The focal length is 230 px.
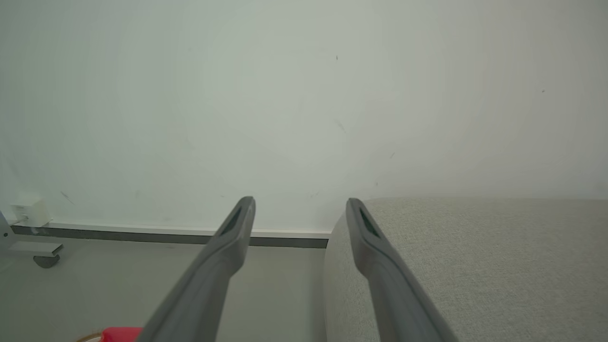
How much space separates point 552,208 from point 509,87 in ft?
1.165

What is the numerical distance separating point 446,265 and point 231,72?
60.3 centimetres

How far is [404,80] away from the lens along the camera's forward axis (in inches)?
22.49

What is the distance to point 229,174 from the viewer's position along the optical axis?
0.701 meters

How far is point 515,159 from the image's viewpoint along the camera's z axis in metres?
0.650

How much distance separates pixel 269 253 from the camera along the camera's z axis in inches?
31.27

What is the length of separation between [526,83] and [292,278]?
0.822m

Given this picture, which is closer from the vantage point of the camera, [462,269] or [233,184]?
[462,269]

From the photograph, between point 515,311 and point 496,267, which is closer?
point 515,311

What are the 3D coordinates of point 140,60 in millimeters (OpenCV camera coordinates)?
(-408, -326, 564)

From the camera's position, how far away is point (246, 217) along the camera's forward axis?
0.096 m

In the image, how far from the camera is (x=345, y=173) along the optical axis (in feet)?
2.269

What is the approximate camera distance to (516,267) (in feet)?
0.876

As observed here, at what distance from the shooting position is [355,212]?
0.098 m

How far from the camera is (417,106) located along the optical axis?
23.51 inches

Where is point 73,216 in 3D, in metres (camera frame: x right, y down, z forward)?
(-0.810, 0.093, 0.784)

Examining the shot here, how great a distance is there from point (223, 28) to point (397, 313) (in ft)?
2.172

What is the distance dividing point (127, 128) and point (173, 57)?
9.73 inches

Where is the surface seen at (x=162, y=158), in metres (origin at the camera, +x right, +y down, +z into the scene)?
(-0.418, -0.092, 0.682)

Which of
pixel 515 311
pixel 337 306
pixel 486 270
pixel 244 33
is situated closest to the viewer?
pixel 515 311

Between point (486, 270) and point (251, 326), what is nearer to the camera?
point (486, 270)

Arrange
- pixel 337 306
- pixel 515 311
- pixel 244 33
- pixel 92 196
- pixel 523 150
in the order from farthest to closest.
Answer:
1. pixel 92 196
2. pixel 523 150
3. pixel 244 33
4. pixel 337 306
5. pixel 515 311

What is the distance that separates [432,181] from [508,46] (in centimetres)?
37.6
